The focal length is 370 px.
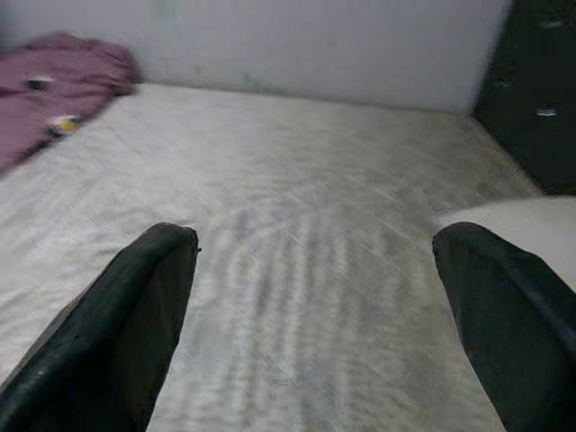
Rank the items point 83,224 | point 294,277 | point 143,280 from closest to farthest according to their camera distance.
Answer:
point 143,280, point 294,277, point 83,224

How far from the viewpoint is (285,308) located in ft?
1.863

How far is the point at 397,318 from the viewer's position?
57.0cm

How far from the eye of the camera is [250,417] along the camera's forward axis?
0.433 meters

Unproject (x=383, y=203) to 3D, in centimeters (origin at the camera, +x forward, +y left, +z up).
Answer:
(83.1, -21.5, 2.1)

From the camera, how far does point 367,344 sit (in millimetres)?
526

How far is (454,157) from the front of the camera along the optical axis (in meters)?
1.051

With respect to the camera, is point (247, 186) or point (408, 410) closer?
point (408, 410)

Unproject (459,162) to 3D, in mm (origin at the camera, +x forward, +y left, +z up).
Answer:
(1027, -478, 143)

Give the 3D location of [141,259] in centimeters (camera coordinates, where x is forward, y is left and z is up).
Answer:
(7.3, 3.0, -0.9)

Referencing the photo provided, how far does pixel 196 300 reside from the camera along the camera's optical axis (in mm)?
568

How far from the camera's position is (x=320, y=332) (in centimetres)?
53.6

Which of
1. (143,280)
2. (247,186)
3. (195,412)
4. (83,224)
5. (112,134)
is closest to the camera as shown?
(143,280)

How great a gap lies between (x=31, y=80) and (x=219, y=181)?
81.1 cm

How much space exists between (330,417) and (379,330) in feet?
0.505

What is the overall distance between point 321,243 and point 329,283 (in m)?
0.102

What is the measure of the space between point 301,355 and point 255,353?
63mm

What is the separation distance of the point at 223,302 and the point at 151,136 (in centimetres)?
65.2

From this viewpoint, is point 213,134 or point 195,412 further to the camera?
point 213,134

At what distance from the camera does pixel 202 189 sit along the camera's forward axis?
824 millimetres

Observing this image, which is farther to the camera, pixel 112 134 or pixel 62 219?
pixel 112 134

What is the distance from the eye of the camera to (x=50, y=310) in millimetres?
539

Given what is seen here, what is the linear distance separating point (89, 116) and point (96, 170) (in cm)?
33.4
